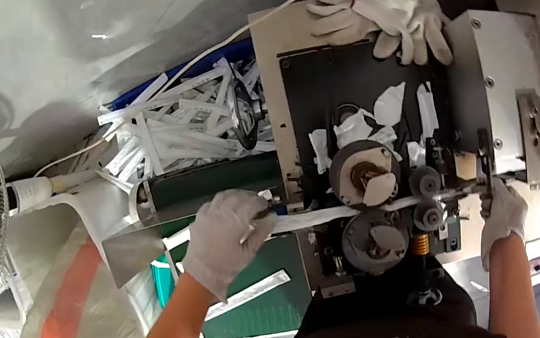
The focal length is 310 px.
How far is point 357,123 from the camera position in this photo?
455 mm

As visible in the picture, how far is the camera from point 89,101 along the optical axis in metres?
0.84

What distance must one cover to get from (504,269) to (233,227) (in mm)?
339

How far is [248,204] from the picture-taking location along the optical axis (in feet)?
1.27

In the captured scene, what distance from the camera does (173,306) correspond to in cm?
31.9

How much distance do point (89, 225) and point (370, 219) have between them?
710 mm

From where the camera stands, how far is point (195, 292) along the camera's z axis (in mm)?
334

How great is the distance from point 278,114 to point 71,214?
35.58 inches

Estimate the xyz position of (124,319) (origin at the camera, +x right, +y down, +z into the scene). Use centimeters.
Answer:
(-38.1, 35.7, 65.7)

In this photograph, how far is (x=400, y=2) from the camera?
0.40 meters

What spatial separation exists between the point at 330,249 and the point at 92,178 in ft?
2.58

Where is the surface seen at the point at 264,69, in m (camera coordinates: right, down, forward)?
(-0.012, -0.162, 0.488)

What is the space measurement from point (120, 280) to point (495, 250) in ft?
2.05

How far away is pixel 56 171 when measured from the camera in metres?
1.22

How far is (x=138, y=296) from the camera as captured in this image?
825 millimetres

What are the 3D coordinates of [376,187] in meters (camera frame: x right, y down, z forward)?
(0.126, 0.020, 0.354)

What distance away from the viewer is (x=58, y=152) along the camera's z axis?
1.28 metres
